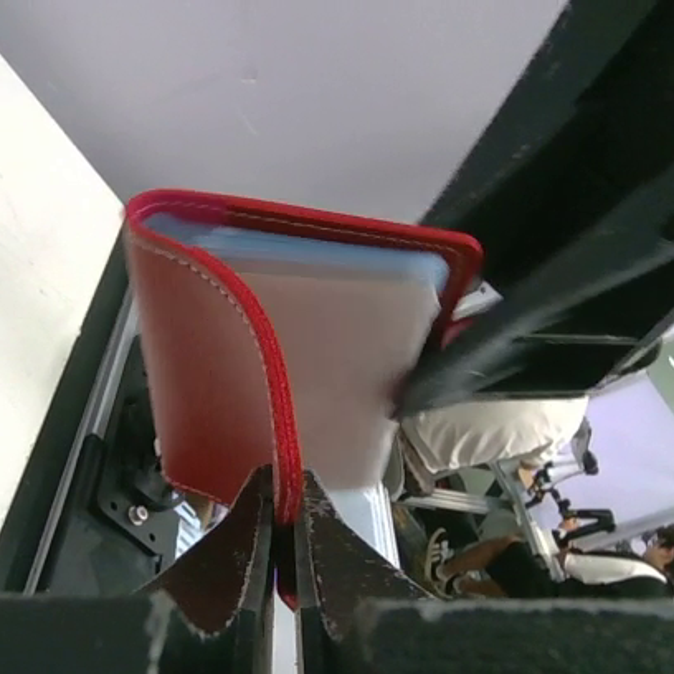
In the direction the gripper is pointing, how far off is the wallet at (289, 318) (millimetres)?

31

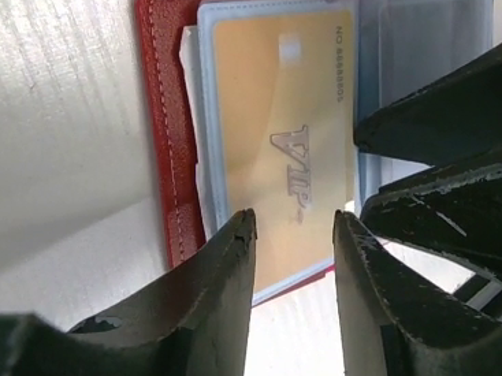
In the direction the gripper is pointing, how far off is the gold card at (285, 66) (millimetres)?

41

